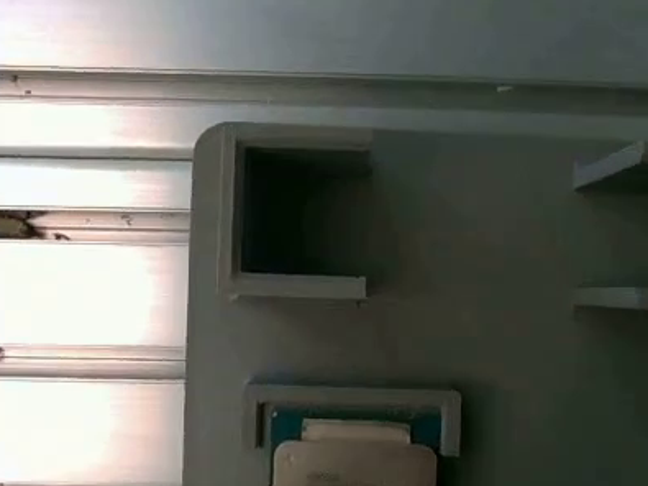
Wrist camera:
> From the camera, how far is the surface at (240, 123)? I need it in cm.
14.7
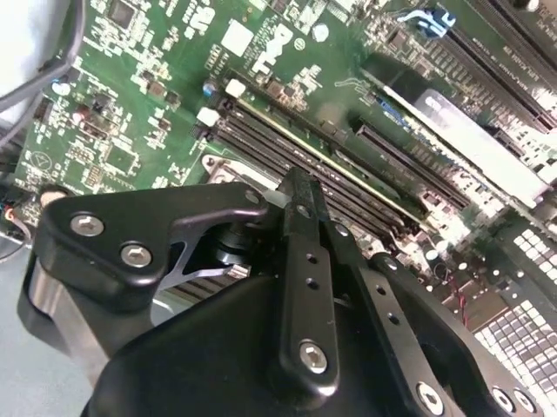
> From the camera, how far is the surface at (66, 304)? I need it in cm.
6.7
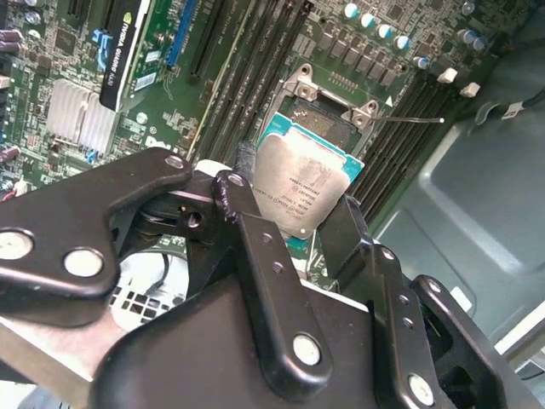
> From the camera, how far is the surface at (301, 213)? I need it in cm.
14.5
